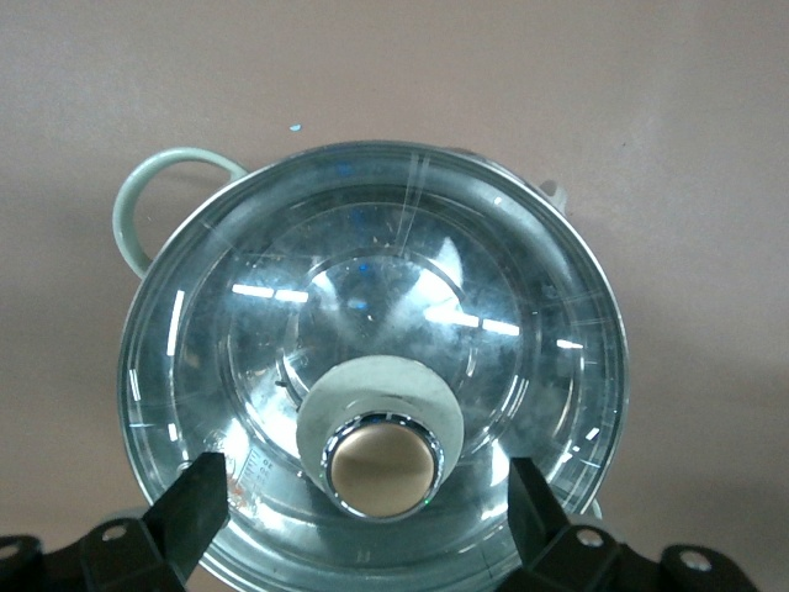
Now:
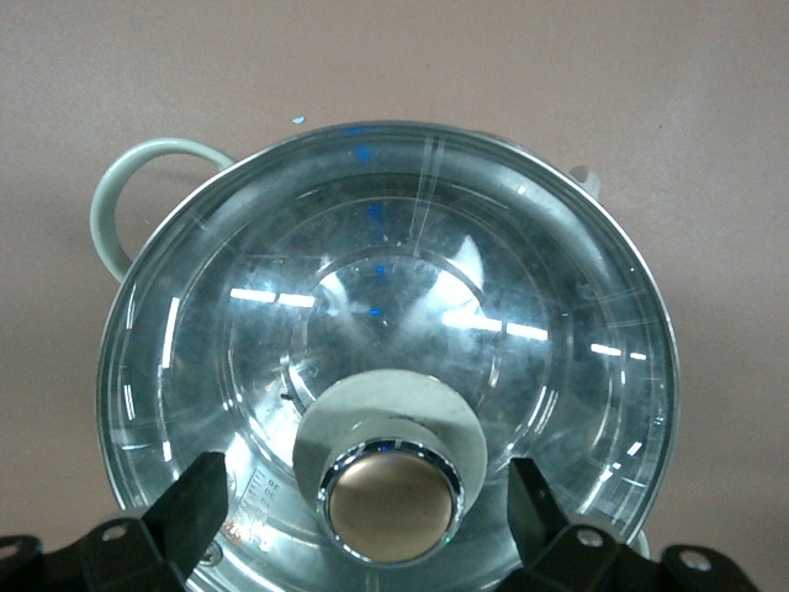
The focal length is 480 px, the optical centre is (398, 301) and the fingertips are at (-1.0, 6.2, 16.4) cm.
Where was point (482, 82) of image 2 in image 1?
[466, 98]
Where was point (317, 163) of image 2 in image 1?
[316, 175]
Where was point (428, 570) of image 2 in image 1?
[413, 541]
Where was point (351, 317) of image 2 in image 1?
[341, 311]
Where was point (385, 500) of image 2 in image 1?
[377, 464]
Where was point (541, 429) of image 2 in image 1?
[513, 414]
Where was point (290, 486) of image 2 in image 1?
[282, 466]
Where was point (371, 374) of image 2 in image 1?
[366, 359]
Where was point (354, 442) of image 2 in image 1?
[351, 416]
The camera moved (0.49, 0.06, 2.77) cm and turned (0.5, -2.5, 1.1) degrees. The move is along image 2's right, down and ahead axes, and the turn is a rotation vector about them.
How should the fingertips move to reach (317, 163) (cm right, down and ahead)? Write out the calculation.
Match in image 1: (316, 175)
Lens distortion: small
Without the rotation = (316, 175) rotated by (-0.5, 2.5, -1.1) degrees = (335, 182)
Shift in y = 182 − 163 = 19 px
Pixels from centre = 182 − 301 = -119 px
Depth = (focal length × move down − pixels from centre × move ahead) ÷ shift = (480 × 0.06 − (-119) × 2.77) ÷ 19 = (28.8 − (-329.63)) ÷ 19 = 358.43 ÷ 19 = 18.9 cm
Right of the camera = (x − centre x) × depth ÷ focal length = (317 − 398) × 18.9 ÷ 480 = -3.2 cm
Down from the camera = (y − centre y) × depth ÷ focal length = (163 − 301) × 18.9 ÷ 480 = -5.4 cm
From the fingertips = (right, down, depth) − fingertips = (-3.2, -5.4, 18.9) − (-1.0, 6.2, 16.4) = (-2.2, -11.6, 2.5) cm
Would the fingertips close on that exact spot? no
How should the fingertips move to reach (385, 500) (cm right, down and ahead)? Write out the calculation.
Match in image 1: (377, 464)
Lens distortion: small
Without the rotation = (377, 464) rotated by (-0.5, 2.5, -1.1) degrees = (401, 469)
Shift in y = 469 − 500 = -31 px
Pixels from centre = 469 − 301 = 168 px
Depth = (focal length × move down − pixels from centre × move ahead) ÷ shift = (480 × 0.06 − 168 × 2.77) ÷ (-31) = (28.8 − 465.36) ÷ (-31) = -436.56 ÷ (-31) = 14.1 cm
Right of the camera = (x − centre x) × depth ÷ focal length = (385 − 398) × 14.1 ÷ 480 = -0.4 cm
Down from the camera = (y − centre y) × depth ÷ focal length = (500 − 301) × 14.1 ÷ 480 = 5.8 cm
From the fingertips = (right, down, depth) − fingertips = (-0.4, 5.8, 14.1) − (-1.0, 6.2, 16.4) = (0.6, -0.4, -2.3) cm
Would the fingertips close on that exact spot? yes
